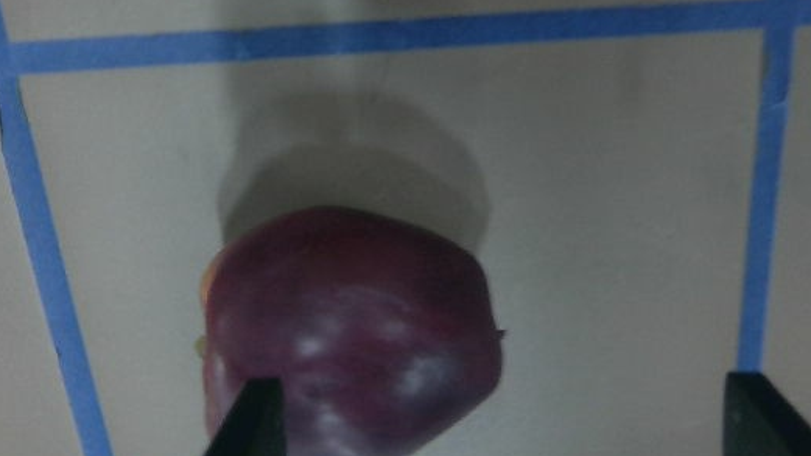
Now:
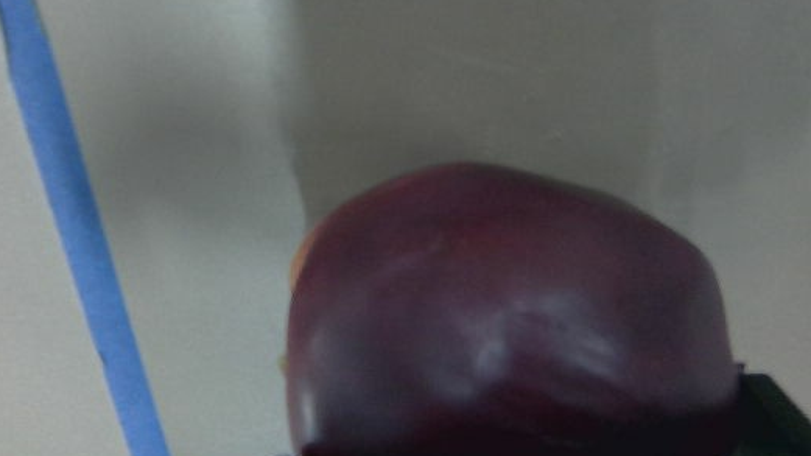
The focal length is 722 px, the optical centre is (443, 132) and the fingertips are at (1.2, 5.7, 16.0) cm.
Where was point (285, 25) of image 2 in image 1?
[190, 119]
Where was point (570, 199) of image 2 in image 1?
[392, 226]
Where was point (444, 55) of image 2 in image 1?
[300, 139]
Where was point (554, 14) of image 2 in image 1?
[375, 113]
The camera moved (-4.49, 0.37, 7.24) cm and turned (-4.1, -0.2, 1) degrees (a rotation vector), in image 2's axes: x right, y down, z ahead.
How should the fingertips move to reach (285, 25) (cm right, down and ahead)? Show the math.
Same point in image 1: (190, 119)
Lens distortion: small
Without the rotation = (190, 119) rotated by (4.1, 0.2, -1) degrees = (191, 72)
Disparity in x = 191 - 285 = -94 px
Pixels from centre = 191 - 443 = -252 px
Depth = (focal length * move right - pixels from centre * move ahead) / disparity = (722 * (-4.49) - (-252) * 7.24) / (-94) = (-3241.78 - (-1824.48)) / (-94) = -1417.3 / (-94) = 15.1 cm
Right of the camera = (x - centre x) * depth / focal length = (285 - 443) * 15.1 / 722 = -3.3 cm
Down from the camera = (y - centre y) * depth / focal length = (25 - 132) * 15.1 / 722 = -2.2 cm
Offset = (right, down, depth) - fingertips = (-3.3, -2.2, 15.1) - (1.2, 5.7, 16.0) = (-4.5, -7.9, -0.9) cm
Is that point where the fingertips would close? no
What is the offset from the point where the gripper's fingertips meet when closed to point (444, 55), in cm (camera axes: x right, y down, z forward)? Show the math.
Same point in image 1: (300, 139)
Lens distortion: small
Without the rotation = (300, 139) rotated by (4.1, 0.2, -1) degrees = (302, 90)
Disparity in x = 302 - 444 = -142 px
Pixels from centre = 302 - 443 = -141 px
Depth = (focal length * move right - pixels from centre * move ahead) / disparity = (722 * (-4.49) - (-141) * 7.24) / (-142) = (-3241.78 - (-1020.84)) / (-142) = -2220.94 / (-142) = 15.6 cm
Right of the camera = (x - centre x) * depth / focal length = (444 - 443) * 15.6 / 722 = 0.0 cm
Down from the camera = (y - centre y) * depth / focal length = (55 - 132) * 15.6 / 722 = -1.7 cm
Offset = (right, down, depth) - fingertips = (0.0, -1.7, 15.6) - (1.2, 5.7, 16.0) = (-1.2, -7.4, -0.4) cm
Is that point where the fingertips would close? no
